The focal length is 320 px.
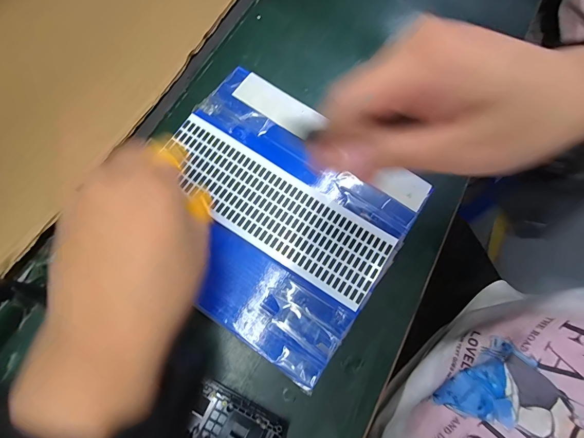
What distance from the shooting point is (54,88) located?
29.9 cm

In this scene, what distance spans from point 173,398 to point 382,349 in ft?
0.508

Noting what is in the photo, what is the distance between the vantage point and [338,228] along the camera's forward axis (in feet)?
0.839

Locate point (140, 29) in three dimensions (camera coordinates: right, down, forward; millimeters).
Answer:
(-151, -188, 319)

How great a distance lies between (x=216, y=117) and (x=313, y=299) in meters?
0.174

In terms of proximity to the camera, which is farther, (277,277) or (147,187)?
(277,277)

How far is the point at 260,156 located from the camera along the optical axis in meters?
0.268

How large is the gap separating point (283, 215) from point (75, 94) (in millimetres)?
232

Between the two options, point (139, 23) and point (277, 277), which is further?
point (139, 23)

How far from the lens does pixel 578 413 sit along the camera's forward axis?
17.8 cm

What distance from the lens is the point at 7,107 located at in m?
0.281

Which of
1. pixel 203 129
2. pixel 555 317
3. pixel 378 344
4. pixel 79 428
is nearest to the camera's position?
pixel 79 428

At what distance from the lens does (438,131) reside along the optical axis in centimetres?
12.7

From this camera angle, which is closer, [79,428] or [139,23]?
[79,428]

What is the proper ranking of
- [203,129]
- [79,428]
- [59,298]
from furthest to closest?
[203,129]
[59,298]
[79,428]

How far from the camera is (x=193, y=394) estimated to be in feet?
0.742

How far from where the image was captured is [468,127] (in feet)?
0.398

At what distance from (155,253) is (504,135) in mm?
151

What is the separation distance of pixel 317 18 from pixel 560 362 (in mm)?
355

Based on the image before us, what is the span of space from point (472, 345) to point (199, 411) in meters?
0.207

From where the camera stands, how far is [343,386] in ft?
0.779

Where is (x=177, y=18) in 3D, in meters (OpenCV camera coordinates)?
(-0.114, -0.198, 0.318)

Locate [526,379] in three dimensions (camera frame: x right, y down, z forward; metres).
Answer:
(0.146, 0.100, 0.200)
